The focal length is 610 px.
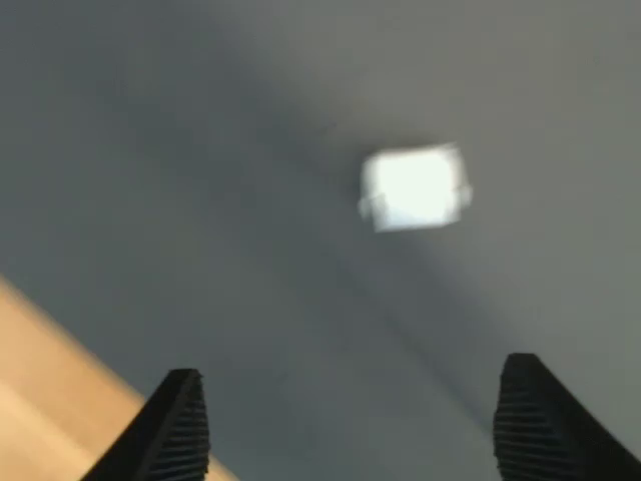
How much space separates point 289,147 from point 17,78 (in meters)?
0.089

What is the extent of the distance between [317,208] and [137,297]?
73 mm

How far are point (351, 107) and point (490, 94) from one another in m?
0.043

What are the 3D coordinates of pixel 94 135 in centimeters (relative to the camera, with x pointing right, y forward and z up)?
(-7.4, 20.0, 3.4)

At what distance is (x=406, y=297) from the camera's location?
0.211 metres

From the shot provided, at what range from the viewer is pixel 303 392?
227 mm

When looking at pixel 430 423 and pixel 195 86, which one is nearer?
pixel 195 86

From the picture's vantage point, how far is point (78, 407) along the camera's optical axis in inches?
9.29

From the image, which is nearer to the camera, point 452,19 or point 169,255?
point 452,19

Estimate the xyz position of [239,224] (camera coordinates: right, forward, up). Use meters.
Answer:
(-0.028, 0.207, 0.006)

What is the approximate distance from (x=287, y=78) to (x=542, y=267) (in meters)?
0.104

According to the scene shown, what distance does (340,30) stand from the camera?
0.604 ft

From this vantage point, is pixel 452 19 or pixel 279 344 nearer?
pixel 452 19

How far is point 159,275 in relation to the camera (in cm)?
21.5

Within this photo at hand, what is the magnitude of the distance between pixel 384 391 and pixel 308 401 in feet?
0.093

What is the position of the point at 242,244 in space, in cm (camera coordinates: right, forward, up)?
(-2.7, 20.9, -0.1)

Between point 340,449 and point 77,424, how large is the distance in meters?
0.102

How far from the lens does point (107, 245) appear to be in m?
0.213

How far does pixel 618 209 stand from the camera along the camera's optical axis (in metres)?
0.195

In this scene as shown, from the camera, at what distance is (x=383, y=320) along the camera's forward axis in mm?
214

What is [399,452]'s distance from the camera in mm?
232
